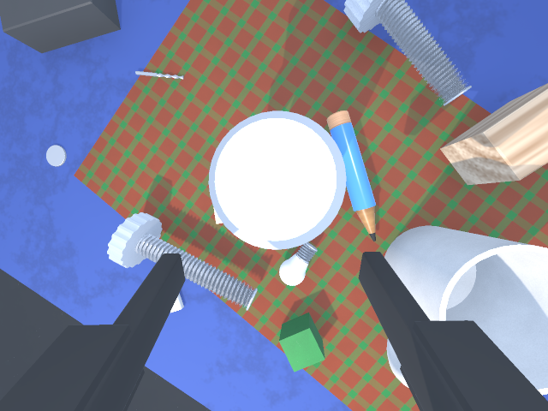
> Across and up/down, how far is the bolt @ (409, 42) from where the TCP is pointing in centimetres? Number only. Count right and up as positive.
10.4, 11.9
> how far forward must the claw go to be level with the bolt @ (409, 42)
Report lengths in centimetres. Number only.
10.9
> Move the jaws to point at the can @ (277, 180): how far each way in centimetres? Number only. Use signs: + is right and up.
0.2, 5.2
